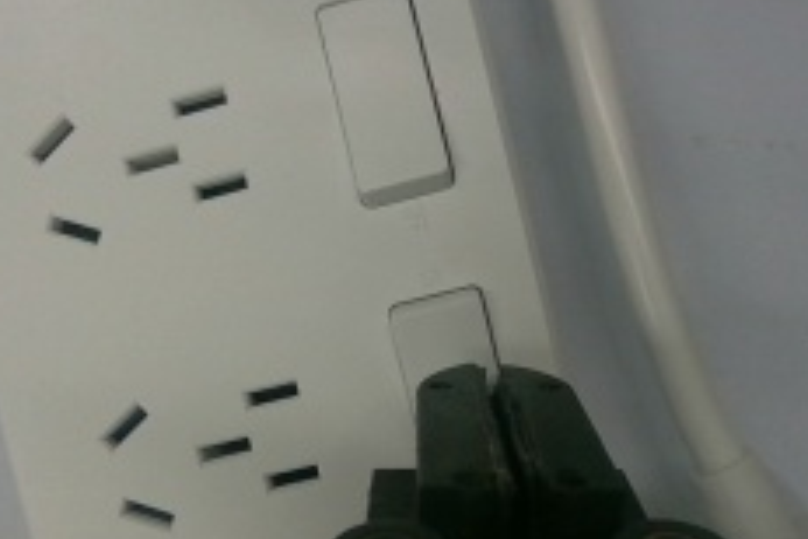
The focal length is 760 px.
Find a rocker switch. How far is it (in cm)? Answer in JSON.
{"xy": [442, 337], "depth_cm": 11.0}
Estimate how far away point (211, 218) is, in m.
0.11
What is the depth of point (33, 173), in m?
0.11
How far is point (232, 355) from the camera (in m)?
0.11
